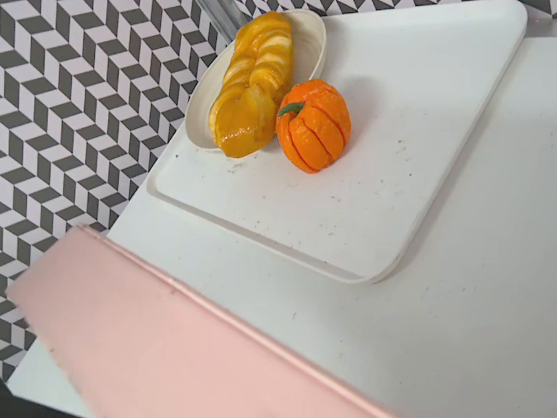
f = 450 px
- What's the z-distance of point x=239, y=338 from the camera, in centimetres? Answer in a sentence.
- Measured from the camera, point x=239, y=338 is 8.4cm away.
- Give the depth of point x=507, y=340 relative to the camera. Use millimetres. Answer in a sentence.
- The range from the camera to point x=507, y=340 is 274mm.
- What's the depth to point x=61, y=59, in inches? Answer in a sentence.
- Point x=61, y=59 is at a depth of 21.7in.
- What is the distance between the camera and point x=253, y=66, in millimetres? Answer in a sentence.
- Relative to the camera, point x=253, y=66 sits at a depth of 508mm.
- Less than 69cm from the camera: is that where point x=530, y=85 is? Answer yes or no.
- Yes
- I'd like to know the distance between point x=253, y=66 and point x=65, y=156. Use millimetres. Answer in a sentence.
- The 3D distance between point x=253, y=66 and point x=65, y=156 comes to 283mm.
